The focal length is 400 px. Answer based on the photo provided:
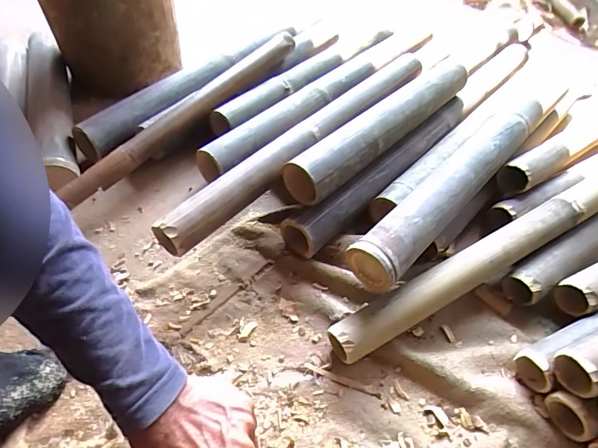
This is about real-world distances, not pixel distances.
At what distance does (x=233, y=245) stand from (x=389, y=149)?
312mm

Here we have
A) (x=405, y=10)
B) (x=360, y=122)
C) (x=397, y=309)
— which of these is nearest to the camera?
(x=397, y=309)

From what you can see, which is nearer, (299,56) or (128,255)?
(128,255)

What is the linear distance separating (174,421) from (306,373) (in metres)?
0.240

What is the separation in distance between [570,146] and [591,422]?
510 millimetres

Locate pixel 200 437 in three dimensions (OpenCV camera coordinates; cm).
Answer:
(-7.7, 16.7, 31.2)

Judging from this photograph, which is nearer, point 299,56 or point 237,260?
point 237,260

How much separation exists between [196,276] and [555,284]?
53.5 centimetres

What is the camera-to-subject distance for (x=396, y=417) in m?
0.496

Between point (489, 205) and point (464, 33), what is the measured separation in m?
0.695

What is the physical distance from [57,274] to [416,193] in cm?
48.2

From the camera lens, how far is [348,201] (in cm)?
64.4

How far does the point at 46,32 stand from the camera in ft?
3.318

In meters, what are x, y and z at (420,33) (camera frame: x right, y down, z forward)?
(0.322, -0.506, 1.058)

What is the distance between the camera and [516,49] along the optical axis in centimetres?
102.1

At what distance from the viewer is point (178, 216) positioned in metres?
0.531

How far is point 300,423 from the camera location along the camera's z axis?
1.605 feet

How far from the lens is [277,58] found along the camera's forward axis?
0.890 metres

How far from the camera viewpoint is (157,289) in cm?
59.4

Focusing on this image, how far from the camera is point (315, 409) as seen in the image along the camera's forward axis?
500mm

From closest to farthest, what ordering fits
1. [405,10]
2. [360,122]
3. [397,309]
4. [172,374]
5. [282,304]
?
[172,374] < [397,309] < [282,304] < [360,122] < [405,10]

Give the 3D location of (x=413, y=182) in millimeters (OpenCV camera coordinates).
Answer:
(189, -69, 657)

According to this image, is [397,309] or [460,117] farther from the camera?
[460,117]
